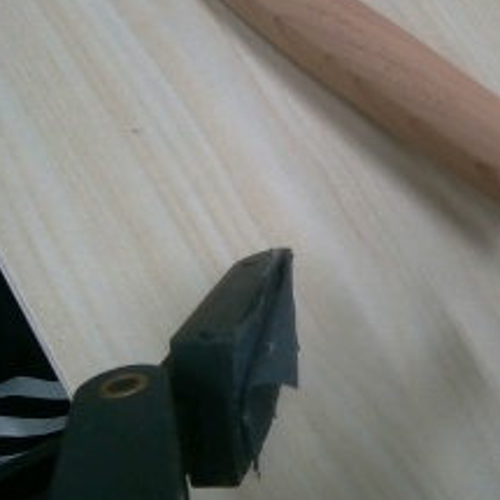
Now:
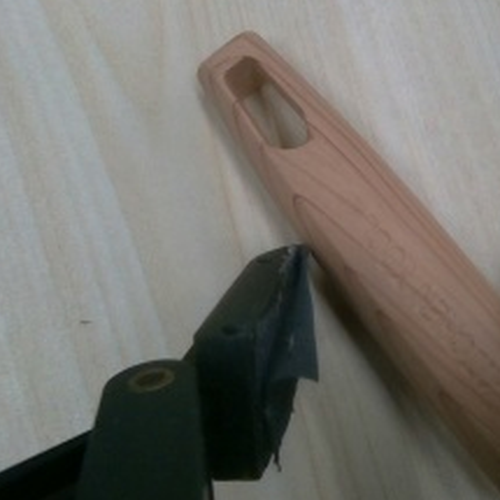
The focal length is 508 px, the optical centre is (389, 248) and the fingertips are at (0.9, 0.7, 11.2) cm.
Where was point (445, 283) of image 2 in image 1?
[397, 45]
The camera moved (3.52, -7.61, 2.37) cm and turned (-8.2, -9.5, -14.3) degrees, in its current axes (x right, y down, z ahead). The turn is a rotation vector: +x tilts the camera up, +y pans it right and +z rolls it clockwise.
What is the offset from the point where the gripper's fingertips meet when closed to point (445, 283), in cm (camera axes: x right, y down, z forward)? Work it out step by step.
Match in image 1: (397, 45)
Lens distortion: small
With the camera's turn undone = (397, 45) rotated by (8.2, 9.5, 14.3) degrees = (550, -31)
Shift in y = -31 - 283 = -314 px
Pixels from centre = -31 - 248 = -279 px
Depth = (focal length · move down - pixels from centre · move ahead) / shift = (508 · (-7.61) - (-279) · 2.37) / (-314) = (-3865.88 - (-661.23)) / (-314) = -3204.65 / (-314) = 10.2 cm
Right of the camera = (x - centre x) · depth / focal length = (445 - 389) · 10.2 / 508 = 1.1 cm
Down from the camera = (y - centre y) · depth / focal length = (283 - 248) · 10.2 / 508 = 0.7 cm
From the fingertips = (right, down, depth) - fingertips = (1.1, 0.7, 10.2) - (0.9, 0.7, 11.2) = (0.2, 0.0, -1.0) cm
Is that point where the fingertips would close? yes
